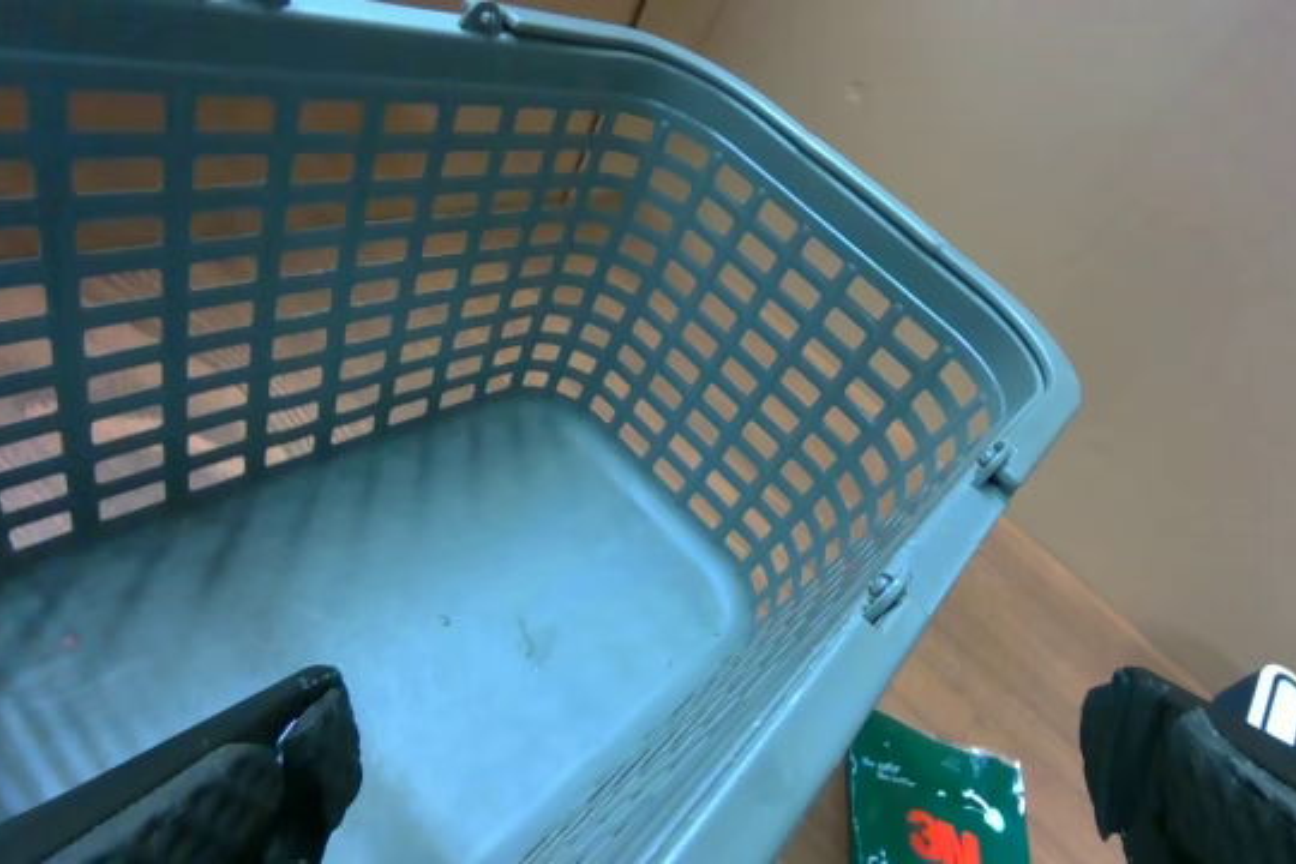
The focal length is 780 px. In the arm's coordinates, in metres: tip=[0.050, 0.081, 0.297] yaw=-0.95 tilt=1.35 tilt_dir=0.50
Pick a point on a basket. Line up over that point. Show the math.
Basket: at (754, 313)
Going straight down, the gripper lands: below the image
Error right in the image ≈ 0.081 m
Error up in the image ≈ 0.335 m
Image right, in the arm's axes = (cos(yaw), sin(yaw)) = (cos(-0.95), sin(-0.95)) = (0.582, -0.813)
Image up, in the arm's axes = (-sin(yaw), cos(yaw)) = (0.813, 0.582)
Move = error right × image right + error up × image up = 0.081 × (0.582, -0.813) + 0.335 × (0.813, 0.582) = (0.319, 0.129) m
New position = tip + move = (0.050, 0.081) + (0.319, 0.129) = (0.369, 0.210) m
Distance to move = √(0.319² + 0.129²) = 0.344 m
Lined up to begin with (within 0.02 m)? 0.344 ≥ 0.02, so no
